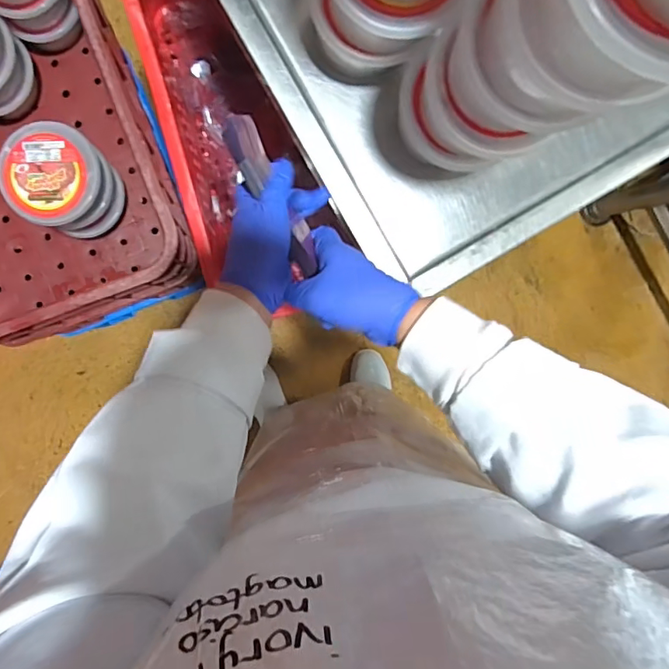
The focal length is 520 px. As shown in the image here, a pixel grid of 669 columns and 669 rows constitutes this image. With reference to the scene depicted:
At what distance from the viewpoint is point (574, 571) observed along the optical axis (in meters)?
0.21

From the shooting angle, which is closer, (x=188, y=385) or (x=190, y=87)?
(x=188, y=385)

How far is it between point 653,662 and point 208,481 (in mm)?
252

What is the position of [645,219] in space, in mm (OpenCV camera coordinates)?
(737, -285, 1434)

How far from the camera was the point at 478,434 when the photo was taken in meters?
0.38

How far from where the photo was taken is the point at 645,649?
0.578 feet

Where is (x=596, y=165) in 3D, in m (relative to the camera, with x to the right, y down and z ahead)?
(0.257, -0.174, 0.586)

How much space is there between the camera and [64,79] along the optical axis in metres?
0.72

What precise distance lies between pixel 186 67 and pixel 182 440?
662 mm

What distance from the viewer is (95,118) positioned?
2.469 feet

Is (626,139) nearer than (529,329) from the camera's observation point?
Yes

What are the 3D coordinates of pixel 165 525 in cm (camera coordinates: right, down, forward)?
(-10.7, 11.7, 30.3)

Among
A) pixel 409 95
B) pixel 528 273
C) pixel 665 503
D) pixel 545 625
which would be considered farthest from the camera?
pixel 528 273

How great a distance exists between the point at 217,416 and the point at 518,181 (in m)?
0.40

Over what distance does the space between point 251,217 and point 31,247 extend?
0.53m

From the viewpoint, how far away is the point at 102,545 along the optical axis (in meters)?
0.28

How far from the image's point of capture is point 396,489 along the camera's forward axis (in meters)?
0.31

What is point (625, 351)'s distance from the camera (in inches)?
59.85

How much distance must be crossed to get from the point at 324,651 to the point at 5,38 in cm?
76.4

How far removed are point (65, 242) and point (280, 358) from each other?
0.69 metres

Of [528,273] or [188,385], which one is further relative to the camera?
[528,273]

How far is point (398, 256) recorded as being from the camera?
552 mm

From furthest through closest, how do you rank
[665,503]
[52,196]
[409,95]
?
[52,196] > [409,95] > [665,503]
